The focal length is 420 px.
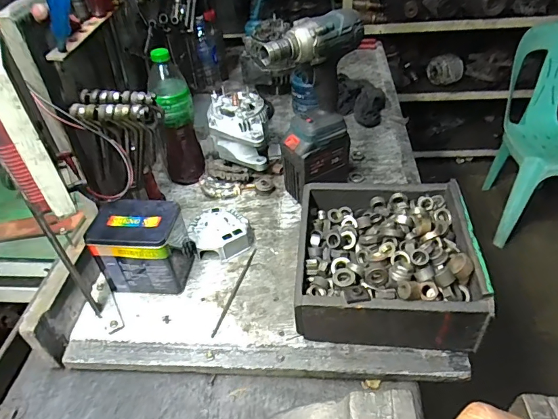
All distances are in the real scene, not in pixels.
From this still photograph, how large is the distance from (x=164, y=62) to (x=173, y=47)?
0.28 m

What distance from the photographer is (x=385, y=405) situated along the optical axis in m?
0.30

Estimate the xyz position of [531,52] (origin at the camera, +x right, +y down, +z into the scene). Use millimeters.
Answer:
(1071, -666, 1782)

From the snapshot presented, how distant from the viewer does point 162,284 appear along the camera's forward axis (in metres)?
0.67

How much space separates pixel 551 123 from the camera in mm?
1891

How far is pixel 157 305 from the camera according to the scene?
670 mm

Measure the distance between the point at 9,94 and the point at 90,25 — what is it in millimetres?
296

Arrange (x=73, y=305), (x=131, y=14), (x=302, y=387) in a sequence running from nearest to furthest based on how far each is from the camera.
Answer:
1. (x=302, y=387)
2. (x=73, y=305)
3. (x=131, y=14)

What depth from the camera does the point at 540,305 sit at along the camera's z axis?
1.79 m

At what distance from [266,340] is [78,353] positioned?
0.912ft

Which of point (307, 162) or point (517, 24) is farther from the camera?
point (517, 24)

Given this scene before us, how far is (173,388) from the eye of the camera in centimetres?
60.3

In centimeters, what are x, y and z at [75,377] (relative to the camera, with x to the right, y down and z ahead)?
(-30.4, 25.2, 62.8)

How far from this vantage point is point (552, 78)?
186.5 centimetres

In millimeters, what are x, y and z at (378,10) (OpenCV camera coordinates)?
(437, -876, 1850)

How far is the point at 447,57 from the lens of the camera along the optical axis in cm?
204.9

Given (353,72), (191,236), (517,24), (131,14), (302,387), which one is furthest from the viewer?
(517,24)

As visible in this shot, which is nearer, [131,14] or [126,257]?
[126,257]

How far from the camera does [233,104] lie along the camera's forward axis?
0.85 metres

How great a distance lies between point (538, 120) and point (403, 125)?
126.5 centimetres

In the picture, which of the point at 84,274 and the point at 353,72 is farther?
the point at 353,72

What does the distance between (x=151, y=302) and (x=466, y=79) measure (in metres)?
2.03

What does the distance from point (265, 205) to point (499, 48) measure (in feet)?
5.80
